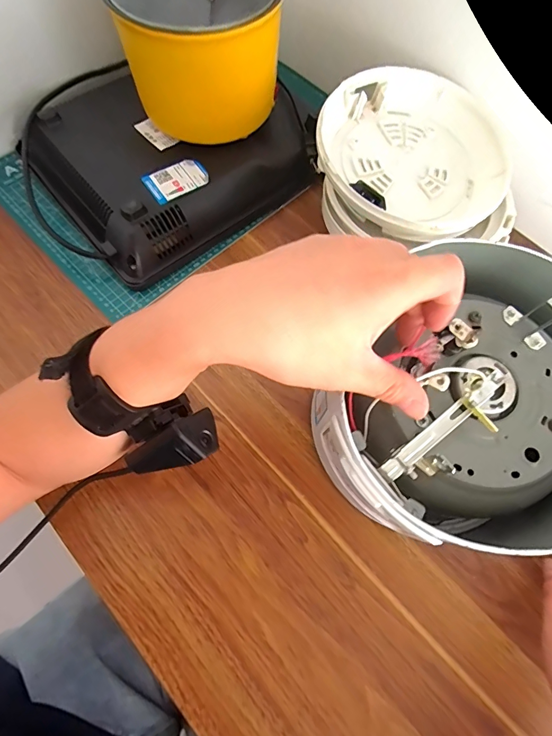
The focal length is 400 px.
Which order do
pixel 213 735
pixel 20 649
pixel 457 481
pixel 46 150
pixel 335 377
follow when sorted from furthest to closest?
pixel 46 150
pixel 20 649
pixel 213 735
pixel 457 481
pixel 335 377

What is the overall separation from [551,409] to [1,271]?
1.814 feet

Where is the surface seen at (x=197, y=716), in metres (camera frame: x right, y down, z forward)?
(-0.060, 0.264, 0.303)

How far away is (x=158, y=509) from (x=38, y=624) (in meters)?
0.203

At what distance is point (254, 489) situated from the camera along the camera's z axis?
1.216 feet

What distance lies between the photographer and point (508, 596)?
34.1cm

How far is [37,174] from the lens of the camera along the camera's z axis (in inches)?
18.12

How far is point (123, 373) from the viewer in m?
0.223

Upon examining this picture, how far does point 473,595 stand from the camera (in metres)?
0.345

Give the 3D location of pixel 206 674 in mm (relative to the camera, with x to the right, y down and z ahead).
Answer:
(-55, 242, 315)

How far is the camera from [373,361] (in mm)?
218

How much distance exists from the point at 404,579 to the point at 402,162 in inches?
16.52

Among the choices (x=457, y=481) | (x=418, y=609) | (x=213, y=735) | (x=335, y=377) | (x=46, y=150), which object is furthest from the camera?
(x=46, y=150)

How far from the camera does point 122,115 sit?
504 mm

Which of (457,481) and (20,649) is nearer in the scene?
(457,481)

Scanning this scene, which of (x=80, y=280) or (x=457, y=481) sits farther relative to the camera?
(x=80, y=280)

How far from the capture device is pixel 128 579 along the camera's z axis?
33.7cm

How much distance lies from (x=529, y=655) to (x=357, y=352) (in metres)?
0.317

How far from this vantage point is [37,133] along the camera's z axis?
43.9cm

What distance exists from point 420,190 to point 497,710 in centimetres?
47.7

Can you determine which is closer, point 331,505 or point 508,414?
point 508,414

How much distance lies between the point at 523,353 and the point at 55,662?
48.9 centimetres

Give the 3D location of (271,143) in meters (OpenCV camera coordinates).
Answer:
(-0.005, -0.273, 0.486)
